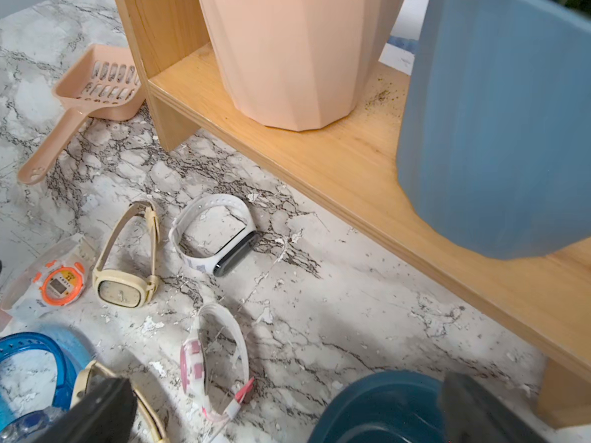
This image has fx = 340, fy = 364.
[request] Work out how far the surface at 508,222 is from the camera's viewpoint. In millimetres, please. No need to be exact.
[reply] 161 mm
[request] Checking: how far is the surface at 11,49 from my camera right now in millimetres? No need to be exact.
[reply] 389 mm
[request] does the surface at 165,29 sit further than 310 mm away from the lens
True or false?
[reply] False
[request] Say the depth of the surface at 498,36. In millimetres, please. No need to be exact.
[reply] 111 mm
